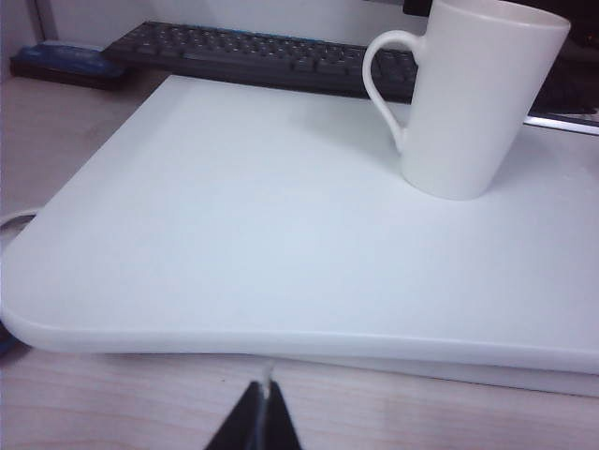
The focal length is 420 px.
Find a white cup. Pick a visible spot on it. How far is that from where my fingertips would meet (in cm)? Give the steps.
Where the fingertips would meet: at (265, 396), depth ≈ 9.5 cm
White cup: at (477, 98), depth ≈ 26.8 cm
Forward = object depth − fingertip depth = 26.8 − 9.5 = 17.3 cm
Right of the fingertips ≈ 11.6 cm
Down from the fingertips ≈ -11.8 cm
Straight-line distance = √(forward² + right² + down²) = √(17.3² + 11.6² + (-11.8)²) = 23.9 cm
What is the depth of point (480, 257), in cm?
26.6
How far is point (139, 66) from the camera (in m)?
0.43
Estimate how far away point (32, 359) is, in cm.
23.2
